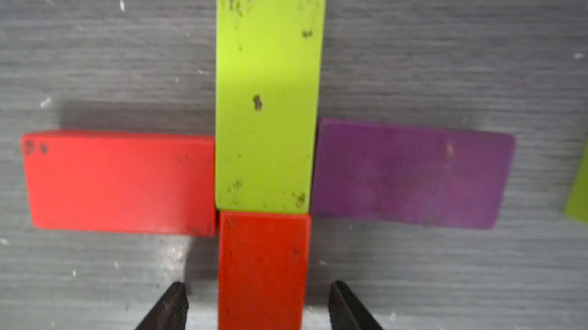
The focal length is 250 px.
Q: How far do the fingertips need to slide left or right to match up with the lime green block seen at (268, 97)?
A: Right: 0.001 meters
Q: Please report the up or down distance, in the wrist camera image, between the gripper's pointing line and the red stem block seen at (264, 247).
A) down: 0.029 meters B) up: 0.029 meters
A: B
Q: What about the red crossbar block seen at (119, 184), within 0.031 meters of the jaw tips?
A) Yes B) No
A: B
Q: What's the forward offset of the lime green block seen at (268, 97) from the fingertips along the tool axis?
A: 0.005 meters
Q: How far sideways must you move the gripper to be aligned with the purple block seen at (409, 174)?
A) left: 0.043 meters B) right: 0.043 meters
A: B
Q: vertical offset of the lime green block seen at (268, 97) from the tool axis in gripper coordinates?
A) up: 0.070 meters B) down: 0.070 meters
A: A
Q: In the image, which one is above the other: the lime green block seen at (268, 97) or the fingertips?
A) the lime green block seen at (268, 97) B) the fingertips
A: A
